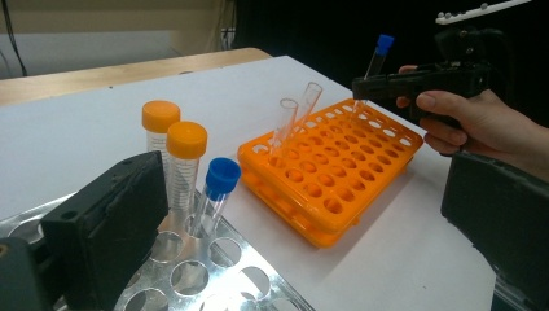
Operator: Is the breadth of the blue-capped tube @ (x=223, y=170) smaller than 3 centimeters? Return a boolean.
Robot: true
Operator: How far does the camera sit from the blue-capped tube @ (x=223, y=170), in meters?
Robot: Looks like 0.139 meters.
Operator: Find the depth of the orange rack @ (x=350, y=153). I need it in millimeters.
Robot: The camera is 313 millimeters from the orange rack @ (x=350, y=153).
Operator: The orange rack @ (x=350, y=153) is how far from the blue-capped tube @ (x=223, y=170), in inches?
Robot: 8.1 inches
